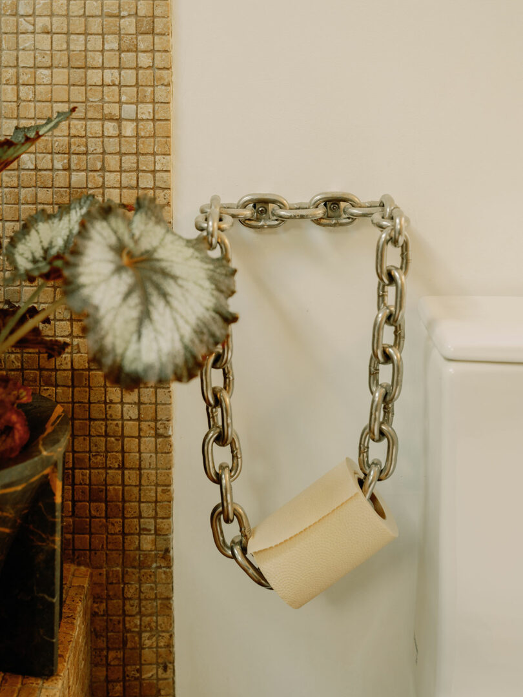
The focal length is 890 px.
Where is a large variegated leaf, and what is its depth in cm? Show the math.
Position in the image: (147, 295)
Endpoints: (94, 209), (194, 375)
Size in pixels = √((194 − 94)² + (375 − 209)²) = 194 px
Actual size ≈ 12.6 cm
Depth = focal length × actual size / size in pixels = 890 × 12.6 / 194 = 57.8 cm
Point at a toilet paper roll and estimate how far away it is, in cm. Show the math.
Position in the image: (321, 535)
Endpoints: (266, 577), (375, 495)
Size in pixels = √((375 − 266)² + (577 − 495)²) = 136 px
Actual size ≈ 10.9 cm
Depth = focal length × actual size / size in pixels = 890 × 10.9 / 136 = 71.3 cm
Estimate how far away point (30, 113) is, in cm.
76.2
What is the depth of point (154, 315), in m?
0.573
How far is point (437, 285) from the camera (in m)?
0.791
